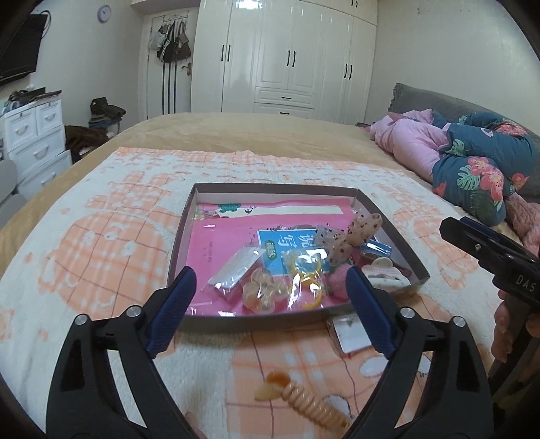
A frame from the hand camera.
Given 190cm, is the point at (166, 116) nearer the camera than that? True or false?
True.
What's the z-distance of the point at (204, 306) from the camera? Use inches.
About 7.4in.
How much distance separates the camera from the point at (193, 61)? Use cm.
About 183.9cm.
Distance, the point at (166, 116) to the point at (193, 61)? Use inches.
About 51.9in.
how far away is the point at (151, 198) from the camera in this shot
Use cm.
About 32.9cm.
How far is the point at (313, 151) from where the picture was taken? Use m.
About 0.695m.
